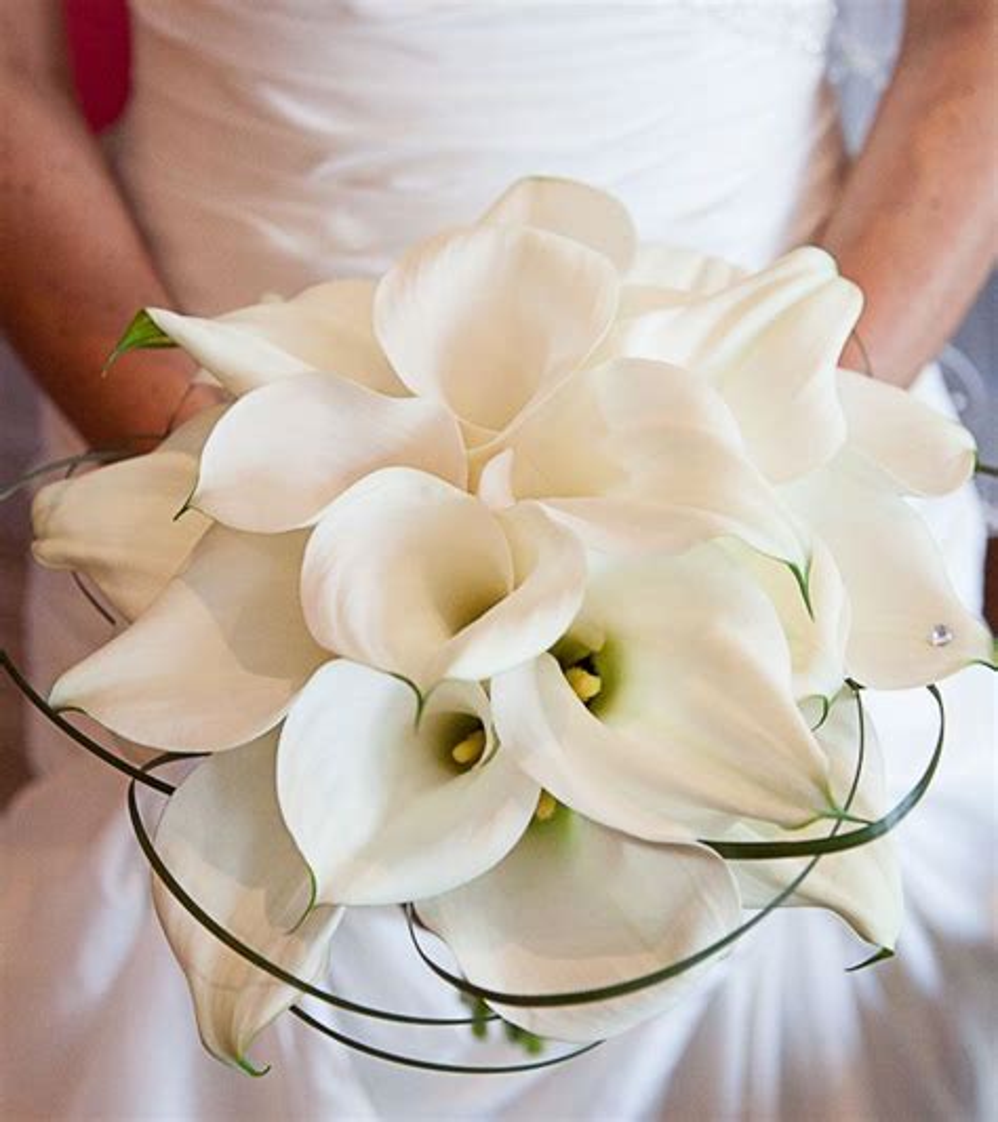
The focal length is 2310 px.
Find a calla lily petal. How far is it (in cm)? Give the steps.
Position in the image: (238, 895)
Endpoints: (226, 752), (251, 1068)
Size in the image = √((251 - 226)² + (1068 - 752)²) = 317 px
True size ≈ 8.9 cm
Depth = focal length · true size / size in the image = 2310 · 8.9 / 317 = 64.9 cm
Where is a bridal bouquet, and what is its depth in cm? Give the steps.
Position in the image: (523, 617)
Endpoints: (60, 710), (969, 449)
Size in the image = √((969 - 60)² + (710 - 449)²) = 946 px
True size ≈ 26.3 cm
Depth = focal length · true size / size in the image = 2310 · 26.3 / 946 = 64.2 cm
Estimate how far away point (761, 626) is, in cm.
62.4
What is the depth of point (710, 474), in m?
0.625
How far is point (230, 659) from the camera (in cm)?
64.4
